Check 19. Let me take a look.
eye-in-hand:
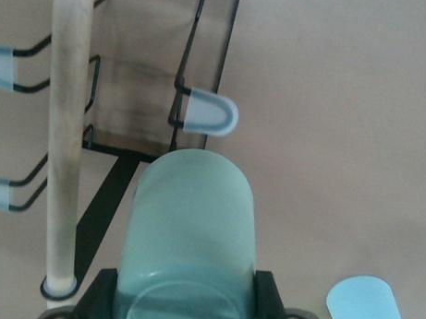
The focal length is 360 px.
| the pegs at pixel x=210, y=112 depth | 16.6 centimeters |
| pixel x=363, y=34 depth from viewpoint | 28.8 centimeters |
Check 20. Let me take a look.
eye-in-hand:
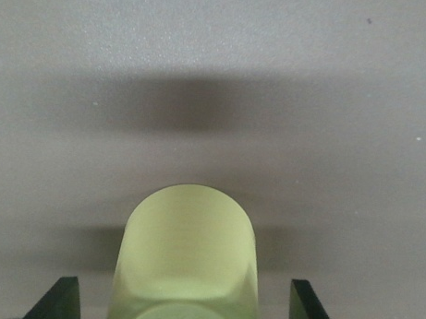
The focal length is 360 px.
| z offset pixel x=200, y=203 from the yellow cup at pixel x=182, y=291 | 5.4 centimeters |
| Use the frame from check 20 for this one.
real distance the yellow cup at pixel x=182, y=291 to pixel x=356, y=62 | 14.2 centimeters |
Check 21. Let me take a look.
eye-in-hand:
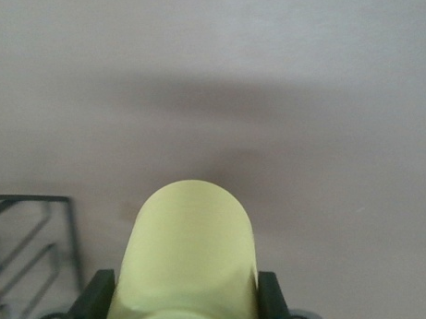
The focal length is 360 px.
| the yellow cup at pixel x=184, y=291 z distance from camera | 12.6 centimeters |
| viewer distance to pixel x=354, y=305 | 39.3 centimeters |
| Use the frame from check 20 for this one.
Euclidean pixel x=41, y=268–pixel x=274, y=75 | 17.1 centimeters |
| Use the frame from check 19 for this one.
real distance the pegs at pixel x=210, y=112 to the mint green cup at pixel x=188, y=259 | 6.9 centimeters |
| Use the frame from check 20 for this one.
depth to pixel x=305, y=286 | 13.9 centimeters |
